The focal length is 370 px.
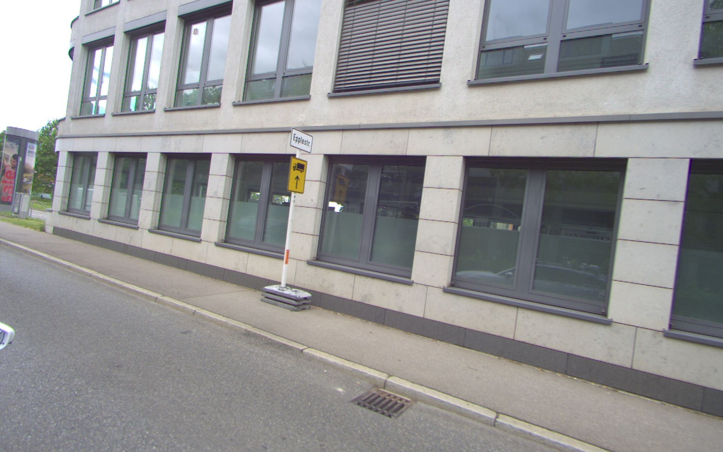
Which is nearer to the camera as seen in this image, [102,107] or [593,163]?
[593,163]

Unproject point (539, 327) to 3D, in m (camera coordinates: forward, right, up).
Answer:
(5.04, 2.39, -1.19)

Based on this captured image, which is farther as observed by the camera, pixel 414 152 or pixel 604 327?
pixel 414 152

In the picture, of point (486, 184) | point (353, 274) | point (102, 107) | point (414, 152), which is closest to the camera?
point (414, 152)

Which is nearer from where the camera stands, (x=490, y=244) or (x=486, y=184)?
(x=490, y=244)

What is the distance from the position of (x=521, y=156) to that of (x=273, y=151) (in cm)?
481

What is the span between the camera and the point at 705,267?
4417 millimetres

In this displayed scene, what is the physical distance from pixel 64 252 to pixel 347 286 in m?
7.65

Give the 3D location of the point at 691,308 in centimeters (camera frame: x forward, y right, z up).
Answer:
(449, 397, -84)

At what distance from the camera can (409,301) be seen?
237 inches

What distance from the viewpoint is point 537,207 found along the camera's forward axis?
5328mm

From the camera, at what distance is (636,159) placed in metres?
4.64

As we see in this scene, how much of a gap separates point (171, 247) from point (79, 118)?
6.78 meters

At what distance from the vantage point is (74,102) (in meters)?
12.6

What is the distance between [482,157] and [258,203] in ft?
17.5

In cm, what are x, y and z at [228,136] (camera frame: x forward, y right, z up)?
(848, -308, 220)

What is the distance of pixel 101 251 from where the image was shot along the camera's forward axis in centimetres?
1008

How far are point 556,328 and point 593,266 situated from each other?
95 centimetres

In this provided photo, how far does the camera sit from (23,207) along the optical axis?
17.5 meters

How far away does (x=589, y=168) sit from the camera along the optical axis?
5.03 metres

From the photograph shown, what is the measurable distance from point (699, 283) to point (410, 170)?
5.41 m

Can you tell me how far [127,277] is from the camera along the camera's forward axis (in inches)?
290

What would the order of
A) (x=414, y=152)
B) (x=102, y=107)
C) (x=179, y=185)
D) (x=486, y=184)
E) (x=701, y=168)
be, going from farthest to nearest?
(x=102, y=107)
(x=179, y=185)
(x=486, y=184)
(x=414, y=152)
(x=701, y=168)
